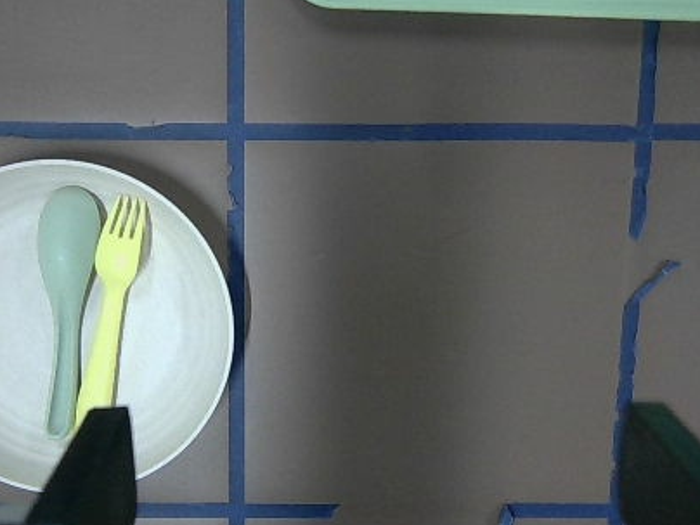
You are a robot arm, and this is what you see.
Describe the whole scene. A white plate holding a pale green spoon and a yellow fork sits at the left on a grey-brown surface marked with a grid of blue tape. The edge of a light green object shows at the top, and two dark gripper fingers reach in from the lower left and lower right. The middle of the surface is empty.
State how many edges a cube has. A cube has twelve edges.
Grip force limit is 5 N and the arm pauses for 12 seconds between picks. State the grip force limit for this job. 5 N
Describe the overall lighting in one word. Dim
From where this photo was taken, how far away is the fork at pixel (x=110, y=319)? (in cm) 46.9
camera to the surface at (x=252, y=125) distance pls
(in cm) 46.6
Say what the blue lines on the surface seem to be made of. They seem to be made of strips of adhesive tape.
